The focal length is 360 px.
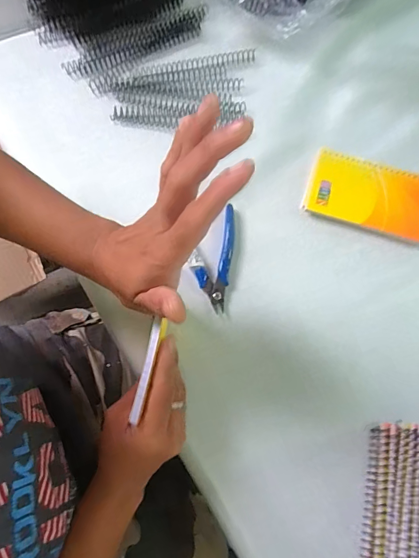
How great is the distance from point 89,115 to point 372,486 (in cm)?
49.0

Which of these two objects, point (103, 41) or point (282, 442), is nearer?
point (282, 442)

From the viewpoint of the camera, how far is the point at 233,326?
36.8 centimetres

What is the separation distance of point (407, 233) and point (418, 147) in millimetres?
134

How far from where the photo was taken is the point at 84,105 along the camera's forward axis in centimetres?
44.5

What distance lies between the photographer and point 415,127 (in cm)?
48.6

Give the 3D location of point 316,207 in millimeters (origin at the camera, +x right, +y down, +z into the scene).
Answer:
(113, -74, 419)

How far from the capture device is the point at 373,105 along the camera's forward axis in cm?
48.3

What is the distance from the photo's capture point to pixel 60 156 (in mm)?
423

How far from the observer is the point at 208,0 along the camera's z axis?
0.501 meters

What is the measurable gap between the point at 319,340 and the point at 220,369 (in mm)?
106

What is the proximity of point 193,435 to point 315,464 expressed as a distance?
11.8 centimetres

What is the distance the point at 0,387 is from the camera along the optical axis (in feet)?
0.796

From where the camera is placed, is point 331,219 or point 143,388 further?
point 331,219

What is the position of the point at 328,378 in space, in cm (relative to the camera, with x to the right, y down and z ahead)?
(11.7, 10.3, 36.4)

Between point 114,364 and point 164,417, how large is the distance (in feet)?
0.738

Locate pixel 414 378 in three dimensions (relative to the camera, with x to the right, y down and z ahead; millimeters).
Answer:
(200, 102, 368)

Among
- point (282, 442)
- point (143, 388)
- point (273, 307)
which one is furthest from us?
point (273, 307)

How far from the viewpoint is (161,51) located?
0.479 metres

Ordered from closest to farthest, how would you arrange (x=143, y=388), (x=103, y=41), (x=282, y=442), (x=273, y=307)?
(x=143, y=388)
(x=282, y=442)
(x=273, y=307)
(x=103, y=41)

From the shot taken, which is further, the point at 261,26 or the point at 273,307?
the point at 261,26

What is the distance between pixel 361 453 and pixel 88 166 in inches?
16.21

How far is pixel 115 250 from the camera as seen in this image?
264mm
